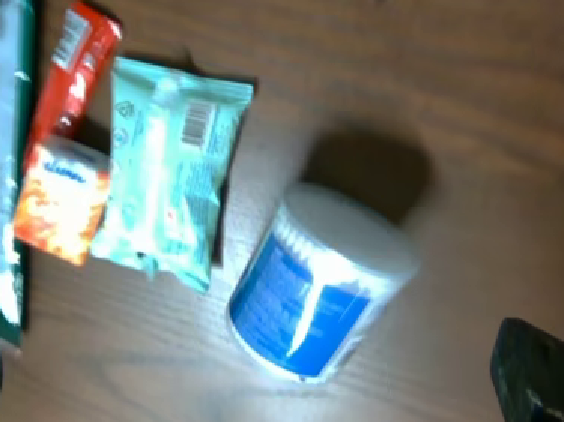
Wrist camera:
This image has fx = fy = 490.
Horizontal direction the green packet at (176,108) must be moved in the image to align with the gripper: right.
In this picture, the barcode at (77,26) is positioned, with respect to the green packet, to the left.
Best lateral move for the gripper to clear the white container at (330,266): left.
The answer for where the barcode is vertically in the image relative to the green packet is up.
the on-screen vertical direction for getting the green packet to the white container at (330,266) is down
